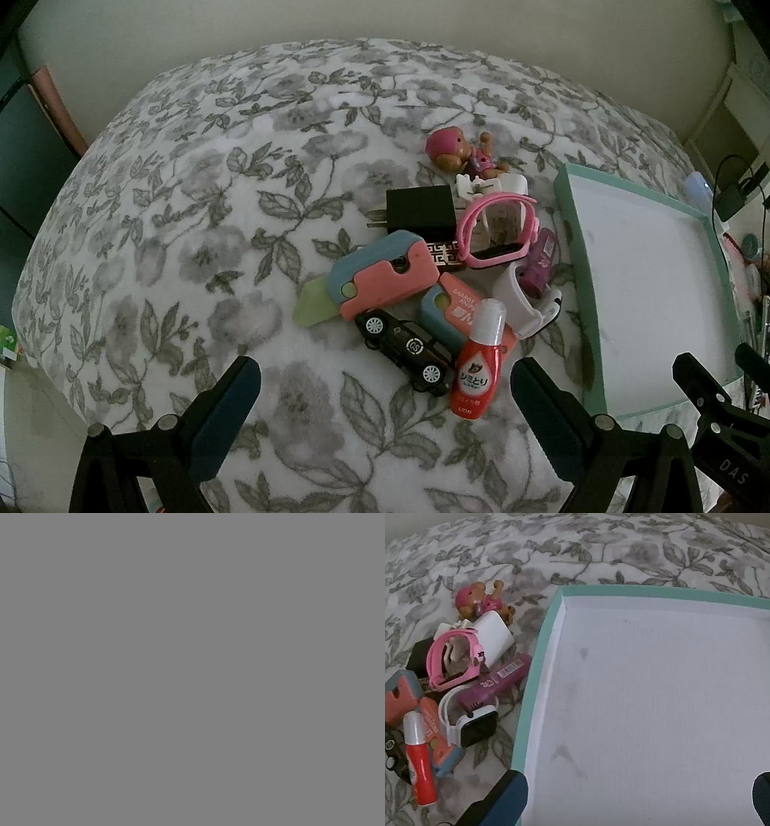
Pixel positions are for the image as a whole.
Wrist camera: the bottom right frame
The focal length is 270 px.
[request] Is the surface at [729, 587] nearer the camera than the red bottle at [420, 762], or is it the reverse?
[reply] The red bottle at [420, 762].
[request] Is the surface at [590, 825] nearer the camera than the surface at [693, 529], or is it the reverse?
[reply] The surface at [590, 825].
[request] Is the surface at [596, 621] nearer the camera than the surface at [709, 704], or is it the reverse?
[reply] The surface at [709, 704].
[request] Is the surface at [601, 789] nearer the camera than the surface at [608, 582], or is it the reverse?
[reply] The surface at [601, 789].
